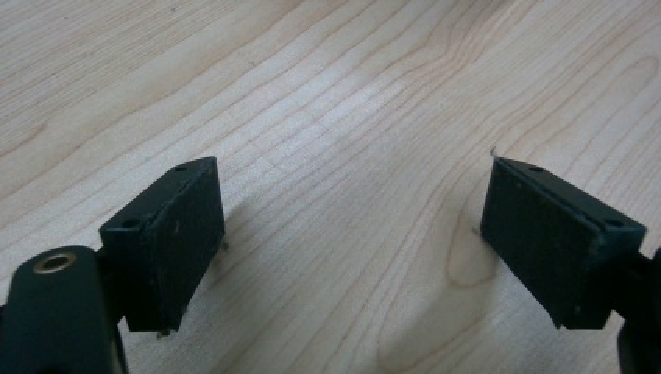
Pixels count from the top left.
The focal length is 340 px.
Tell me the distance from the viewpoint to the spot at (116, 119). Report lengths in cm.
Close to 12 centimetres.
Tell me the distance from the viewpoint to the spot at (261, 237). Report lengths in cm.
Close to 10 centimetres.
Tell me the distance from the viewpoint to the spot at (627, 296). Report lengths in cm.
Close to 6 centimetres.
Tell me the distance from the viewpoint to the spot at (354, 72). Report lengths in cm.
Close to 13 centimetres.
